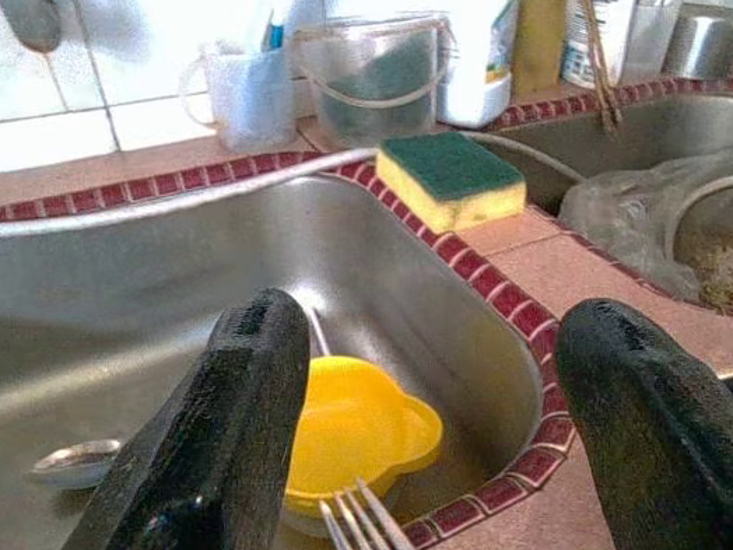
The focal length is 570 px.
The distance from the camera to the surface at (618,28) comes out to 0.559 m.
The surface at (27,135) lies at a distance from the surface at (262,375) of about 0.460 m.
The camera sees the surface at (37,35) at a depth of 0.356 m.
